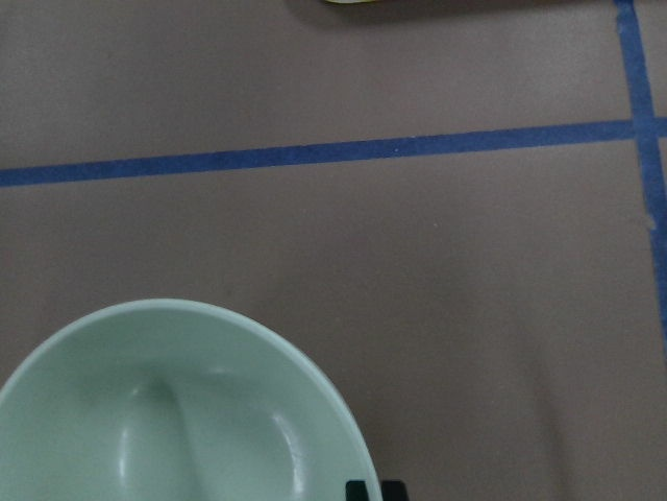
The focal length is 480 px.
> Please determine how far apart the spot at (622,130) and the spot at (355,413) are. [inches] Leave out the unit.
7.0
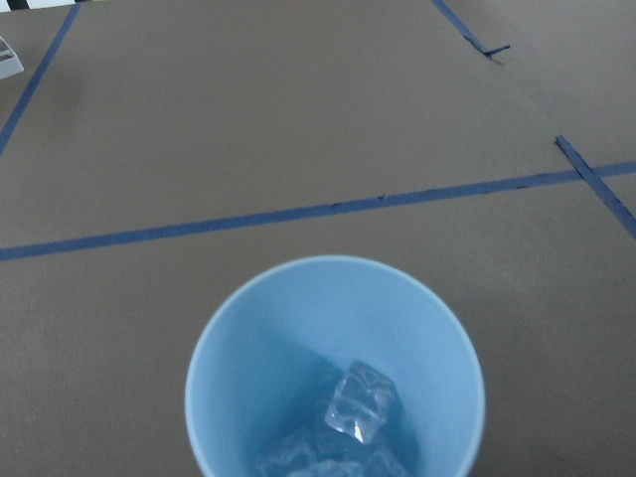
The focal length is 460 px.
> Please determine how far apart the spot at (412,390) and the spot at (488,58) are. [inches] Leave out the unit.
13.7
